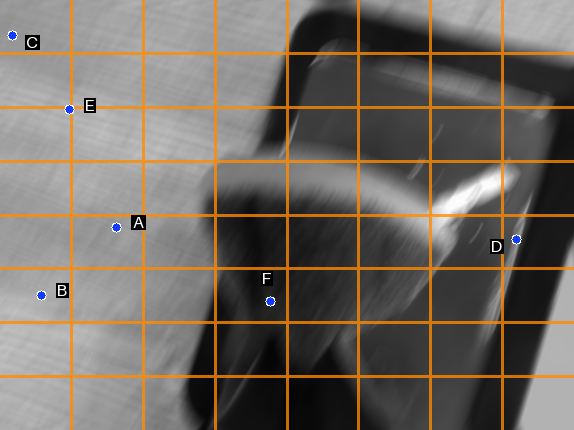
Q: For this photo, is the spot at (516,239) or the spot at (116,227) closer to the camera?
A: It looks like the spot at (516,239) is nearer.
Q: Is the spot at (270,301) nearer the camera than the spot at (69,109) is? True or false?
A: true
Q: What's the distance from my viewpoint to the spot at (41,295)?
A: Looks like 29.3 cm.
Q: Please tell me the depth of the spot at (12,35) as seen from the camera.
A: I'd estimate 30.6 cm.
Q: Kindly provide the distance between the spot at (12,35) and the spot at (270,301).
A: My estimate is 34.6 cm.
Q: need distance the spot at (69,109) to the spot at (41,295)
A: Around 14.1 cm, point to point.
